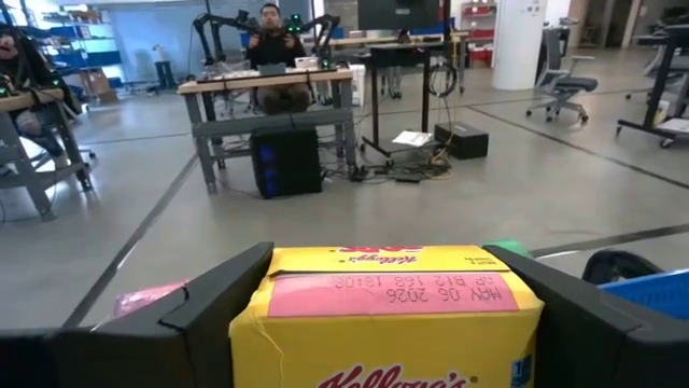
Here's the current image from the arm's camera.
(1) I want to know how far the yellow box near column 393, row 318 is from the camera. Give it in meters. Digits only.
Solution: 0.075
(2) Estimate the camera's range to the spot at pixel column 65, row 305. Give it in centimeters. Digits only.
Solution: 165.2
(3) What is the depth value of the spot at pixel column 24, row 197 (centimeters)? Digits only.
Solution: 283.6
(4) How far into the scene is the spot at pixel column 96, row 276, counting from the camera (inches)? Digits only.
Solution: 72.8
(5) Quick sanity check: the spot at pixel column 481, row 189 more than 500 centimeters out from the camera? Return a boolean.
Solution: False
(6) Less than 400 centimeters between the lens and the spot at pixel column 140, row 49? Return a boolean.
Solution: False
